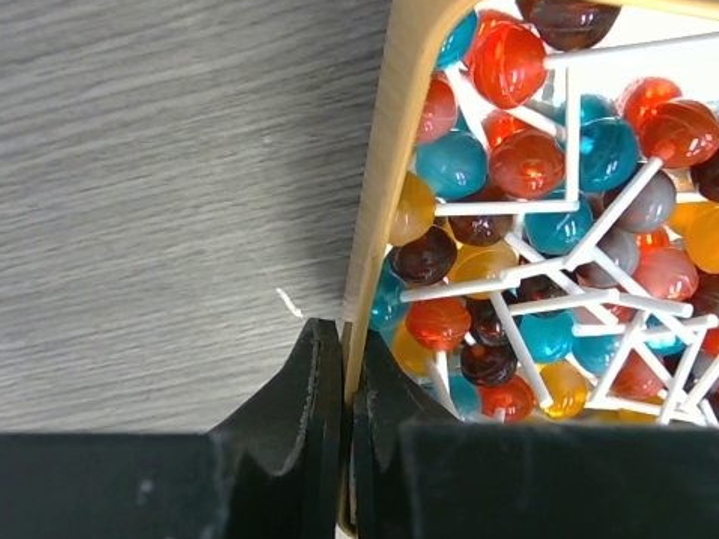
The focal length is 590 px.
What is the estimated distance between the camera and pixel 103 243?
154 mm

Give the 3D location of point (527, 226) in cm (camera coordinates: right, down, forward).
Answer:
(3.7, -0.9, 13.0)

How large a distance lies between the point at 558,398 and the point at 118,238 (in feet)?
0.394

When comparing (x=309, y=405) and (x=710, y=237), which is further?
(x=710, y=237)

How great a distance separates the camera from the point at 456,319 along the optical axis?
0.452ft

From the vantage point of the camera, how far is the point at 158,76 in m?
0.134

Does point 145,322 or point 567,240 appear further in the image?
point 145,322

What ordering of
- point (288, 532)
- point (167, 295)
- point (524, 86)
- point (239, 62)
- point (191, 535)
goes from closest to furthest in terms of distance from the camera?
point (191, 535) → point (288, 532) → point (524, 86) → point (239, 62) → point (167, 295)

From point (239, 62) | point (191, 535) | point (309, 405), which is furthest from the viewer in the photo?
point (239, 62)

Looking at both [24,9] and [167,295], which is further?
[167,295]

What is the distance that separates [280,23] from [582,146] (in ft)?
0.229

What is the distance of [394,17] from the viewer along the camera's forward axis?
0.115 metres

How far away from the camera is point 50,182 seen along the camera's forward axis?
146 mm

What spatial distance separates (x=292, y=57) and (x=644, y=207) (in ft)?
0.271

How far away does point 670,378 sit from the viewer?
0.145 m

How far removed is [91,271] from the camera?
158 millimetres

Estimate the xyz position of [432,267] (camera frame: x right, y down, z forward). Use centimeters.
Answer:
(1.6, -0.1, 13.1)

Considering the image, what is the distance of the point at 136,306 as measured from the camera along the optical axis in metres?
0.163

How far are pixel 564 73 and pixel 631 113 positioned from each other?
0.017 m

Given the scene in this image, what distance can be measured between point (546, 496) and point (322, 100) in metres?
0.118

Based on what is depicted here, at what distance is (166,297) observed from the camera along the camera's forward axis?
6.39 inches

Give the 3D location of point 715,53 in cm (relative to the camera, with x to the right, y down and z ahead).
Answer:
(7.5, -4.6, 12.3)
